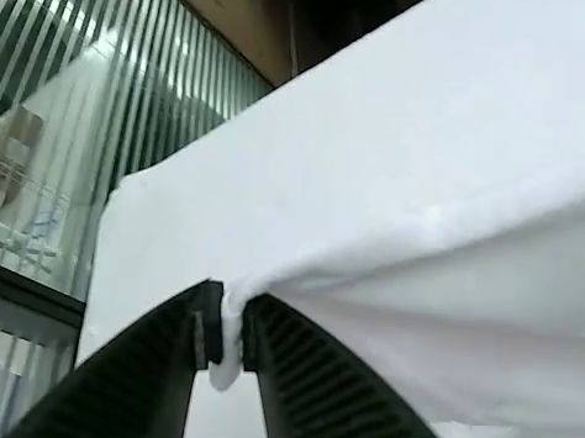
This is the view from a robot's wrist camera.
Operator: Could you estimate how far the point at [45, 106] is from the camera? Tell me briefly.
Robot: 99.8cm, roughly.
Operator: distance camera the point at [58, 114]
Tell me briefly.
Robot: I'd estimate 101.8cm.
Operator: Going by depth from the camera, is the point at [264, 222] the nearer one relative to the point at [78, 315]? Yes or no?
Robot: Yes.
